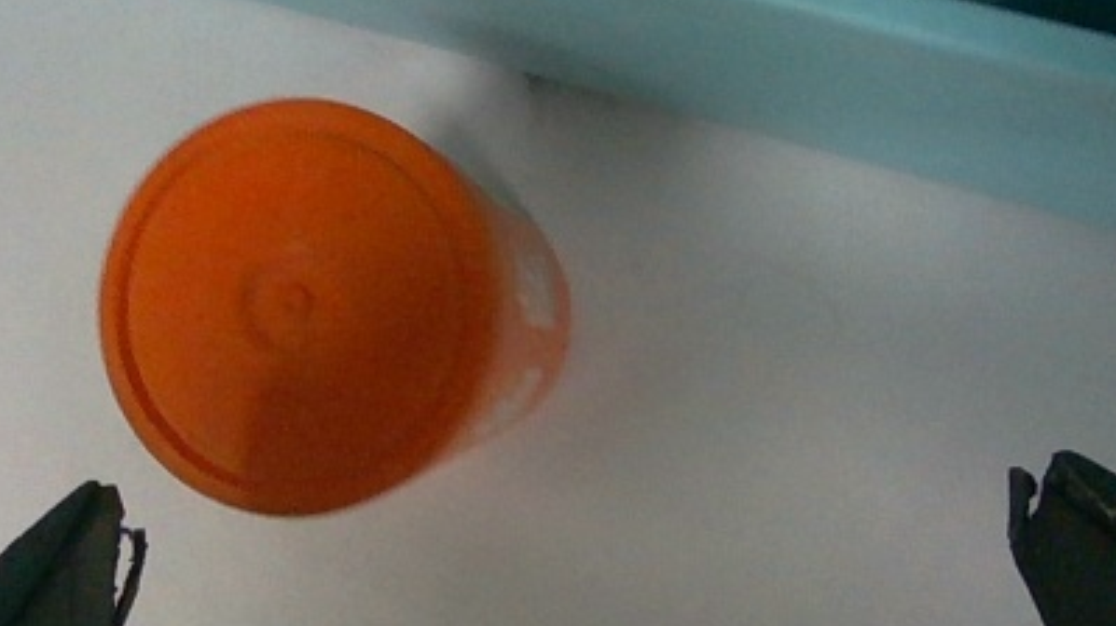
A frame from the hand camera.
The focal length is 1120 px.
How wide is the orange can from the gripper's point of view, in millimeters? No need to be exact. 48 millimeters
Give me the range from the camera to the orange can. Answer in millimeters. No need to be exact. 123 millimeters
